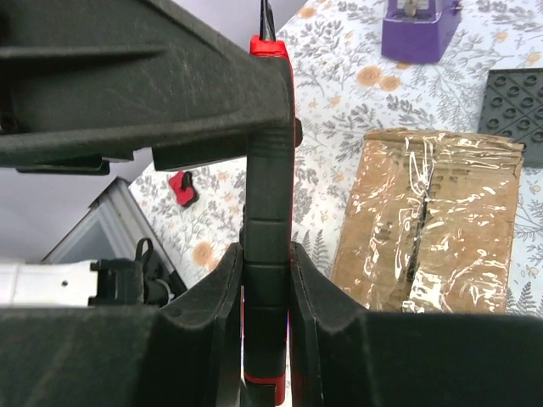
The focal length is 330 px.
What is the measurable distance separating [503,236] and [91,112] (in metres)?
0.229

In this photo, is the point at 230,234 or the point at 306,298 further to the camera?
the point at 230,234

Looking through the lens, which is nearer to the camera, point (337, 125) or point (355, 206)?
point (355, 206)

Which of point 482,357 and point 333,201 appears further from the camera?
point 333,201

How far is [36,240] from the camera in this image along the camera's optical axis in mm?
701

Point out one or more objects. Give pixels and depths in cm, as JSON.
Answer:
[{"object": "red-and-black utility knife", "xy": [270, 170], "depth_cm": 11.4}]

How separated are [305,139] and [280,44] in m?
0.451

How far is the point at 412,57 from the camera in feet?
1.675

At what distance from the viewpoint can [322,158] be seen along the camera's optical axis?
0.531 m

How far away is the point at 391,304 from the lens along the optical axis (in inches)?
8.55

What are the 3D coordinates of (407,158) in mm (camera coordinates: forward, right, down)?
(248, 101, -37)

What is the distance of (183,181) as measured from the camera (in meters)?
0.612

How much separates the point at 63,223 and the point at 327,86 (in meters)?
0.614

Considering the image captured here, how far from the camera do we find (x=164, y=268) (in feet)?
1.902

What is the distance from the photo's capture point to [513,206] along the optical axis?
0.208m

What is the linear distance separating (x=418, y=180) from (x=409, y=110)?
0.304 m

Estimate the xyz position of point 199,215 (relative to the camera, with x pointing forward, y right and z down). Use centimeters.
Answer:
(59.5, -12.8, 1.5)

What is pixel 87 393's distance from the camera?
0.029m
